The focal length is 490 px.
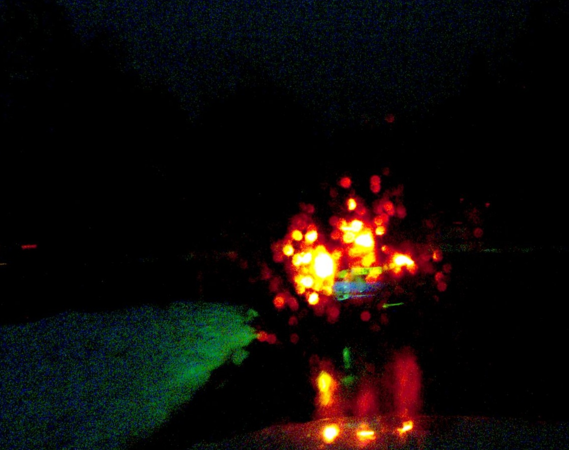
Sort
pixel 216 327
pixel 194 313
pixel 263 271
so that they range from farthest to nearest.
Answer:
pixel 263 271, pixel 194 313, pixel 216 327

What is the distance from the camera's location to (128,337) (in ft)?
22.3

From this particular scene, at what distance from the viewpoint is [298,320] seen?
8274 mm

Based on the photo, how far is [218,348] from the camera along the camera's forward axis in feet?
20.2

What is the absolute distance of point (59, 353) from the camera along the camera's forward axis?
6137mm

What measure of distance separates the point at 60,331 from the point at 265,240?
40.2 metres

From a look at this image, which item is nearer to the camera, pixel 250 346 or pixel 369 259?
pixel 250 346

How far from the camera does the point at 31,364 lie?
5.70 meters

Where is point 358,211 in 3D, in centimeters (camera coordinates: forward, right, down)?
(801, 122, -22)

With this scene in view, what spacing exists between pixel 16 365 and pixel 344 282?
13.6 ft

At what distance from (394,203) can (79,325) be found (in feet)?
15.7

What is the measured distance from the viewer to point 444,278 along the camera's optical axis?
13.0m

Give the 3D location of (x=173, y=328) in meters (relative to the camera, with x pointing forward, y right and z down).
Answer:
(7.45, -1.45, 1.43)

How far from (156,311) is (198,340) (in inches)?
116

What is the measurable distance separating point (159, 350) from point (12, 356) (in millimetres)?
1411

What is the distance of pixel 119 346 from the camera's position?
20.9 ft

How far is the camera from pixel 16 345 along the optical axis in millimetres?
6661

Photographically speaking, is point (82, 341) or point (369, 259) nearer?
point (82, 341)

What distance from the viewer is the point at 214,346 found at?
619 cm

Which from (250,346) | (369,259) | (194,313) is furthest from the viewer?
(194,313)

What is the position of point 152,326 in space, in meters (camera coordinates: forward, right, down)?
(7.47, -1.73, 1.39)

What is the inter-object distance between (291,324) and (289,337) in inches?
23.3
